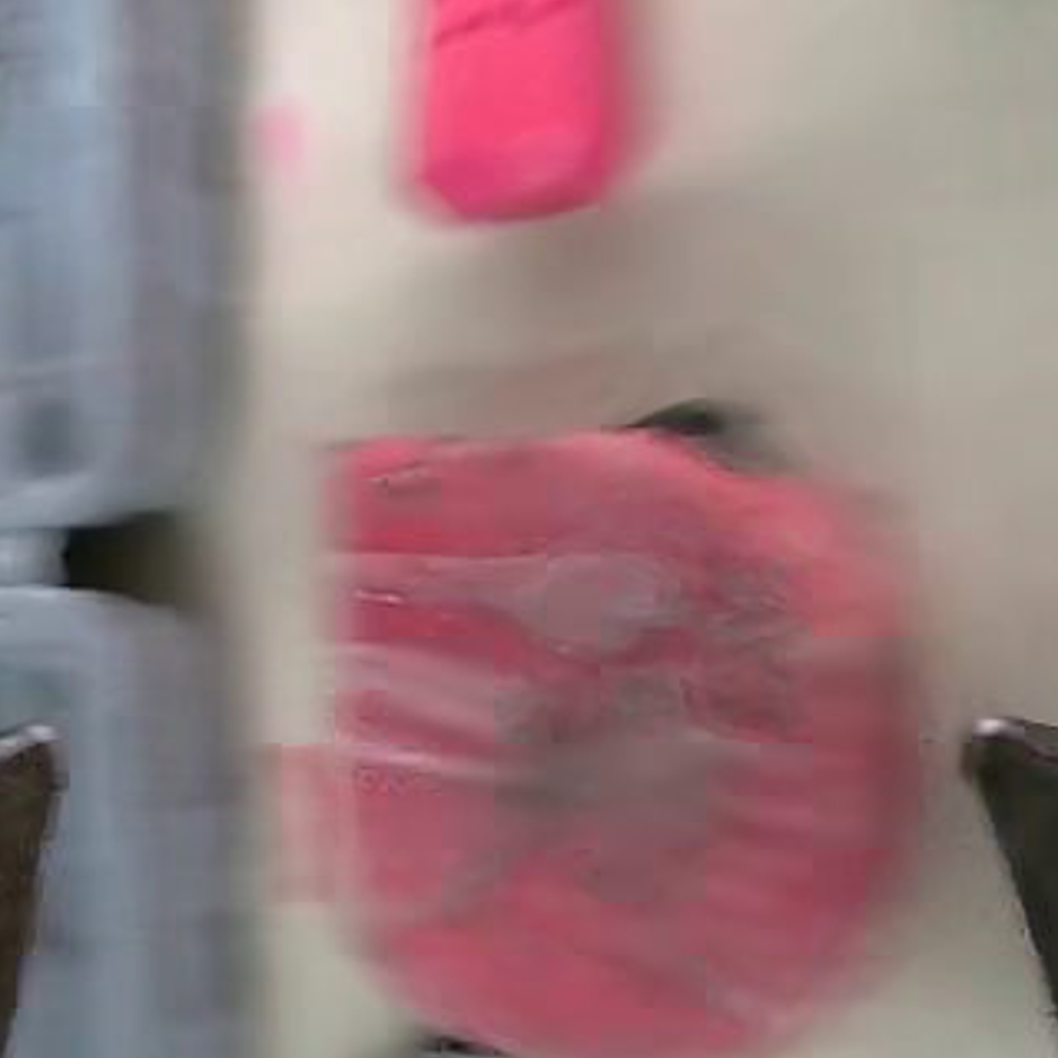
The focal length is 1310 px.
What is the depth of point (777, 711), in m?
0.097
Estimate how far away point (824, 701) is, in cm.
9.7
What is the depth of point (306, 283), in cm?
15.0
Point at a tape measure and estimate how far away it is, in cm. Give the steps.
Pixel: (605, 741)
Edges: (320, 754), (917, 754)
Apparent size = 917 - 320 = 597 px
True size ≈ 5.1 cm
Distance = focal length · true size / apparent size = 1310 · 5.1 / 597 = 11.2 cm
